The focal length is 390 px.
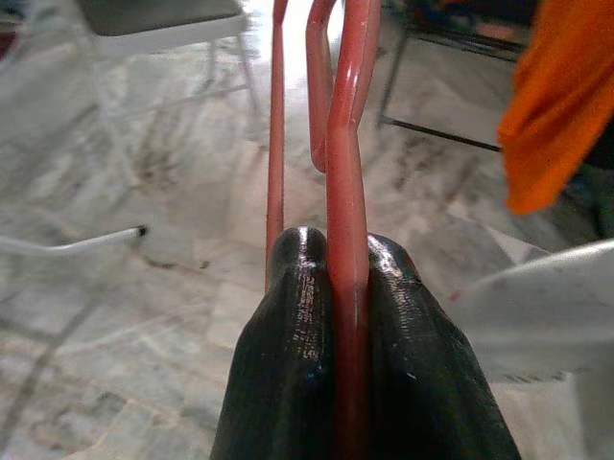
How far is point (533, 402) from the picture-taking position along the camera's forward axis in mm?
850

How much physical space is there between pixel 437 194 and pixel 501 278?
0.86 meters

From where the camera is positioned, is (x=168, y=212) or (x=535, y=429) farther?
(x=168, y=212)

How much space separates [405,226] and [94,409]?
0.82 meters

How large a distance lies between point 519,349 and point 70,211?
102.7 cm

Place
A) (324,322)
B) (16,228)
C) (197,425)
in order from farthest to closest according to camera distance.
(16,228), (197,425), (324,322)

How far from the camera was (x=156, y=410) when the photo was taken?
738mm

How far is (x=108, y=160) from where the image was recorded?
108.9cm

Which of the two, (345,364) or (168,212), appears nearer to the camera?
(345,364)

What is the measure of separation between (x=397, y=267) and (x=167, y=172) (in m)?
1.11

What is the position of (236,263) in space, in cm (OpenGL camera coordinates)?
(-18.1, -8.0, -93.9)

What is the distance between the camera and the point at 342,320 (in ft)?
0.23

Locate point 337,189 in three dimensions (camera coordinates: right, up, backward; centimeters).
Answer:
(0.5, 0.8, -8.0)

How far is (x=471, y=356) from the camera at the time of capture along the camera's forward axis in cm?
6.2

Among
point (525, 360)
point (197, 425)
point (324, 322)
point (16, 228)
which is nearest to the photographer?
point (324, 322)

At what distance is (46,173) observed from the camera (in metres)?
1.03

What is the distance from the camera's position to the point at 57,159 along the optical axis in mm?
1071

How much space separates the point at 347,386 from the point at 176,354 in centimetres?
83.1

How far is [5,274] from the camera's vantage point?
873 mm

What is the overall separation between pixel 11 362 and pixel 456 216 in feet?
3.61

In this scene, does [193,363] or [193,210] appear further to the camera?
[193,210]

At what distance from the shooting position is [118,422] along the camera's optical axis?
0.72m

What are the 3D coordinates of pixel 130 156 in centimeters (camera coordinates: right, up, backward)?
(-51.6, 20.9, -110.6)
